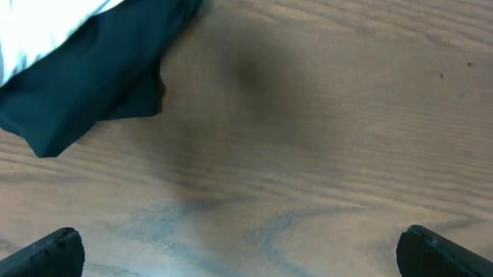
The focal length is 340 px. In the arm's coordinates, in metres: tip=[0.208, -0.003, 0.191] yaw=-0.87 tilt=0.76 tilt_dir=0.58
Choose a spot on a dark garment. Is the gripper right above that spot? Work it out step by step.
Dark garment: pixel (93, 83)
Where the gripper would land: (215, 232)
Error right in the image ≈ -0.092 m
Error up in the image ≈ 0.101 m
Image right, in the arm's axes = (cos(yaw), sin(yaw)) = (cos(-0.87), sin(-0.87)) = (0.645, -0.764)
Image up, in the arm's axes = (-sin(yaw), cos(yaw)) = (0.764, 0.645)
Move = error right · image right + error up · image up = -0.092 · (0.645, -0.764) + 0.101 · (0.764, 0.645) = (0.018, 0.135) m
New position = tip + move = (0.208, -0.003) + (0.018, 0.135) = (0.226, 0.132) m
Length of the move = √(0.018² + 0.135²) = 0.136 m
Lined up (within 0.02 m)? 0.136 ≥ 0.02, so no
